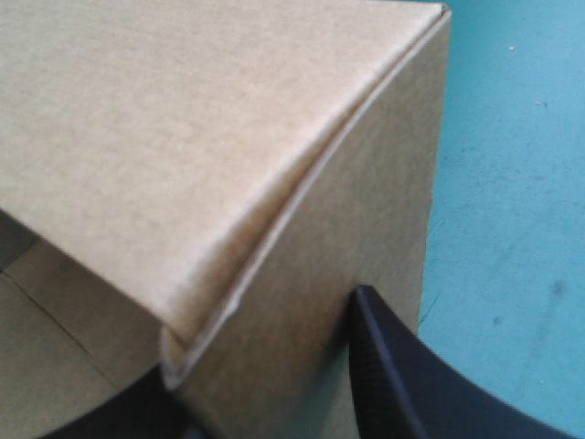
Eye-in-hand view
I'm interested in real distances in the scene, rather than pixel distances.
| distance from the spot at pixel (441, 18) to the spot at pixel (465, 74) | 10.7 inches |
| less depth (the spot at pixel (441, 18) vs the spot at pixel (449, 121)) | the spot at pixel (441, 18) |
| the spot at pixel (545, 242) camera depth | 10.0 inches |
